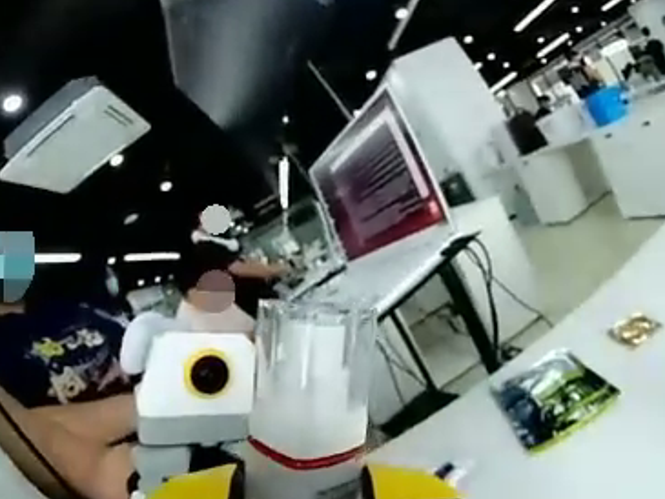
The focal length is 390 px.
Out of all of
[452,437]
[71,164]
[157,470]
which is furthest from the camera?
[71,164]

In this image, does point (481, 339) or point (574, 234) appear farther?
point (574, 234)

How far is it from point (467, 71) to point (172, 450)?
4920 mm

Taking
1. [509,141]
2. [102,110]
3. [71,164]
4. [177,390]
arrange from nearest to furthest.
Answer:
[177,390] < [102,110] < [71,164] < [509,141]

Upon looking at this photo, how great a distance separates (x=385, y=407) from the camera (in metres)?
1.862

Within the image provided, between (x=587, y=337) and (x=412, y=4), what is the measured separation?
405.3cm

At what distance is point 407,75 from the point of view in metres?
4.266

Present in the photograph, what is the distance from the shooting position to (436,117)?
4194mm

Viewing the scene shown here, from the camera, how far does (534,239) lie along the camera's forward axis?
351.0cm

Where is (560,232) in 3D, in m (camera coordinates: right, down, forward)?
(2.180, -0.231, 3.245)

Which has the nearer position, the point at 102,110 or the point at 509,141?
the point at 102,110

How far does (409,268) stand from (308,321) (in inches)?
16.84

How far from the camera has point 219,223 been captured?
7.825 ft

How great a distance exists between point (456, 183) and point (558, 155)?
1.415 m

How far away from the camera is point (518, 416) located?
36.6 cm

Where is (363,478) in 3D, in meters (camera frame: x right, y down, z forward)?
(0.010, 0.064, 0.095)

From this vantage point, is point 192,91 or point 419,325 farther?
point 419,325

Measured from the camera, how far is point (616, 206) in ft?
9.512

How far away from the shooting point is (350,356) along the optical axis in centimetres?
9.3

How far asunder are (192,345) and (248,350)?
0.031 meters

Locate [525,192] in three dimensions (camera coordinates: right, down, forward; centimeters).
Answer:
(212.6, -68.4, 386.5)

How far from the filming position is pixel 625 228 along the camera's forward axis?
2413 millimetres

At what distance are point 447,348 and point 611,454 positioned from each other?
2205 mm
